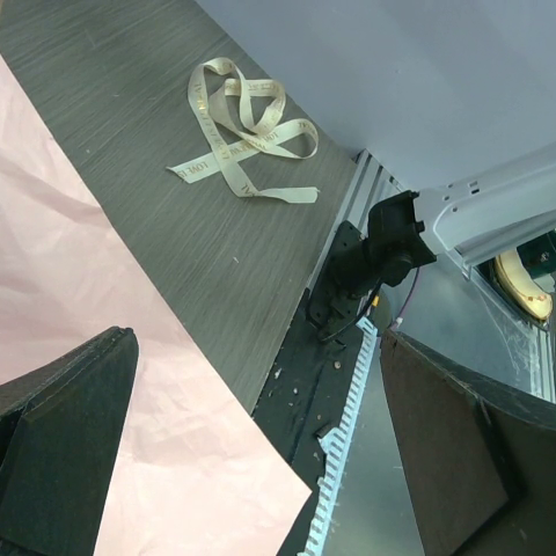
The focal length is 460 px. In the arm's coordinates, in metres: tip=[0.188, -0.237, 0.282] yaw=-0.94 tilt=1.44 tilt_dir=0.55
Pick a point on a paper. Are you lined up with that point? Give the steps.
Paper: at (15, 269)
Going straight down, the gripper lands at: (60, 457)
Gap right in the image ≈ -0.069 m
Gap up in the image ≈ 0.092 m
Image right, in the arm's axes = (cos(yaw), sin(yaw)) = (cos(-0.94), sin(-0.94)) = (0.590, -0.808)
Image up, in the arm's axes = (-sin(yaw), cos(yaw)) = (0.808, 0.590)
Move = gap right × image right + gap up × image up = -0.069 × (0.590, -0.808) + 0.092 × (0.808, 0.590) = (0.034, 0.110) m
Goal = tip + move = (0.188, -0.237) + (0.034, 0.110) = (0.222, -0.127) m
Length of the move = √(0.034² + 0.110²) = 0.115 m
Lined up (within 0.02 m)? 0.115 ≥ 0.02, so no
